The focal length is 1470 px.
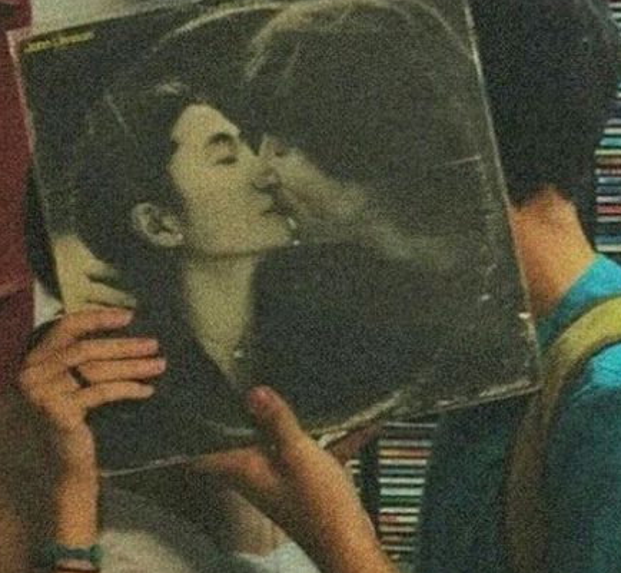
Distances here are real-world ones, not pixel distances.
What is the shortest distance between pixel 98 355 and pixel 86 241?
0.24ft

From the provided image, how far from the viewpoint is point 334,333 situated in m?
0.91

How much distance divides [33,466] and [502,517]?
0.36m

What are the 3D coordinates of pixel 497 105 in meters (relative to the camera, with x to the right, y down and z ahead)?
(0.11, -0.11, 0.90)

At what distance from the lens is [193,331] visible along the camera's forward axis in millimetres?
923

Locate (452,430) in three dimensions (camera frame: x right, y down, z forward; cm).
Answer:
(10, 10, 101)

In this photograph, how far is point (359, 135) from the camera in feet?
2.91

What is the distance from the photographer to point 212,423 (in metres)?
0.92

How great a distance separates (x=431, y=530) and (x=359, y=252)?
0.73ft

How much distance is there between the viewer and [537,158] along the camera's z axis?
3.00 feet

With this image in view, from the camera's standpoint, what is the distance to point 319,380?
91 cm

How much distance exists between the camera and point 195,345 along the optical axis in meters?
0.92

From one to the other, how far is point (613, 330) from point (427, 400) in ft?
0.39

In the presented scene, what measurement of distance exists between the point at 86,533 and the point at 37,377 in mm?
110

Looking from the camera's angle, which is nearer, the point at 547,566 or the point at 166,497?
the point at 547,566

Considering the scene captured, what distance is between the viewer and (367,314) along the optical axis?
0.91 m

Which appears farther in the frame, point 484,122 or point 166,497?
point 166,497

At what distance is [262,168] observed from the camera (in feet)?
2.94

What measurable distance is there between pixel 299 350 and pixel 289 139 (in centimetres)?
13

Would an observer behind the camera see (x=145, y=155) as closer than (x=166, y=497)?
Yes

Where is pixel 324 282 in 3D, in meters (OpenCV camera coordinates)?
(0.01, 0.00, 0.91)
